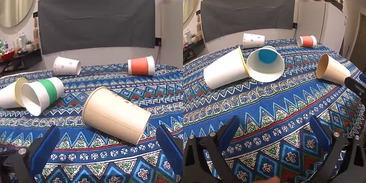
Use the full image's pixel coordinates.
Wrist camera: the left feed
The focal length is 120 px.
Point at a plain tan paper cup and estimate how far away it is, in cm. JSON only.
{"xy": [116, 116], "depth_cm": 15.1}
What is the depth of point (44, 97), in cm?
21.0
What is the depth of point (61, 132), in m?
0.188
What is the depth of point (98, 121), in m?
0.160
